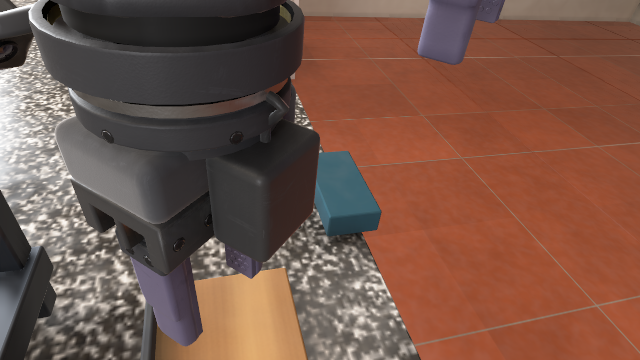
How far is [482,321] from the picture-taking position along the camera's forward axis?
4.651 feet

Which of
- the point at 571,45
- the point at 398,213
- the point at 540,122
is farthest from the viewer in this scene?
the point at 571,45

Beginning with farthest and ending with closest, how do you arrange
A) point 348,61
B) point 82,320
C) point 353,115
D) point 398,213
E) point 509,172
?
point 348,61 > point 353,115 > point 509,172 > point 398,213 > point 82,320

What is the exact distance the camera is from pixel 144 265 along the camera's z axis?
0.134 m

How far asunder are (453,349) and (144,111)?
4.750ft

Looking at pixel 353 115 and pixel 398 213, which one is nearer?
pixel 398 213

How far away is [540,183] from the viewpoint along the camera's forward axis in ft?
7.007

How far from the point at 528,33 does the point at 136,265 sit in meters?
5.237

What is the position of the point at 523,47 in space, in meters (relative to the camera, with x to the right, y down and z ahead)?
(2.092, -1.362, 4.026)

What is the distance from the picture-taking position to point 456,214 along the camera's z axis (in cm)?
187.0

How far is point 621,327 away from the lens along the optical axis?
57.12 inches

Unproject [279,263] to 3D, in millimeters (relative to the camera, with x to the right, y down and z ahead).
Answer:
(-34, 70, 329)

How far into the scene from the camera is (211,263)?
322 mm

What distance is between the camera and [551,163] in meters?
2.307

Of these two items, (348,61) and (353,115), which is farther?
(348,61)

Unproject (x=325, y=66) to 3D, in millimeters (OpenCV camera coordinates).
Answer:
(44, -915, 3158)

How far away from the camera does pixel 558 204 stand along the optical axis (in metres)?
2.003

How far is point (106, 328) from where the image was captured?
0.888 ft

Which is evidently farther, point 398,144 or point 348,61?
point 348,61

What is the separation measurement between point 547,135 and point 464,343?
1803 millimetres

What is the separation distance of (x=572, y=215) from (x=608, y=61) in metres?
2.899

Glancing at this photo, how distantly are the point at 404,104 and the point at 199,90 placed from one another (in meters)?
2.776

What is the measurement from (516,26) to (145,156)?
5.441m
